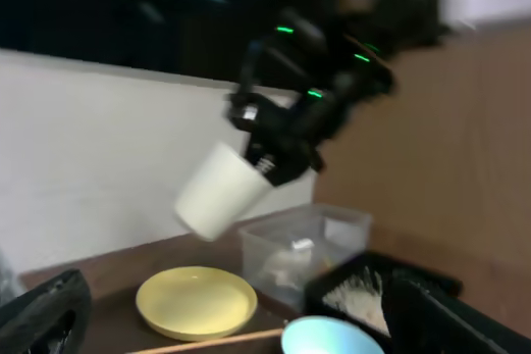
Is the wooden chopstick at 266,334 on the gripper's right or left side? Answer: From what I can see, right.
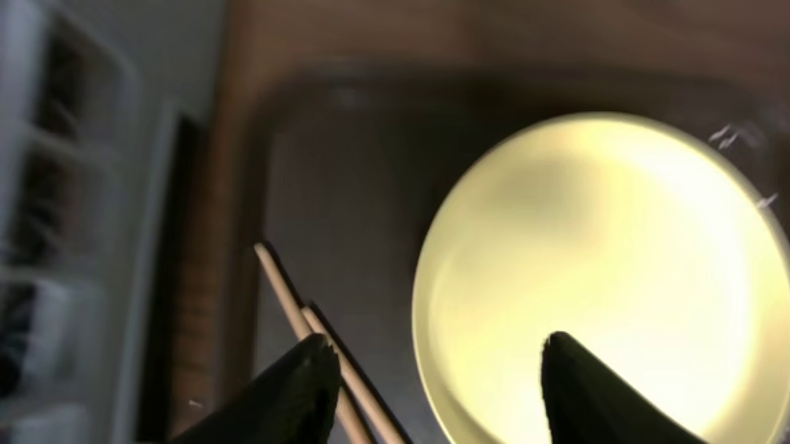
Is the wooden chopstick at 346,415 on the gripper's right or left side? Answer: From what I can see, left.
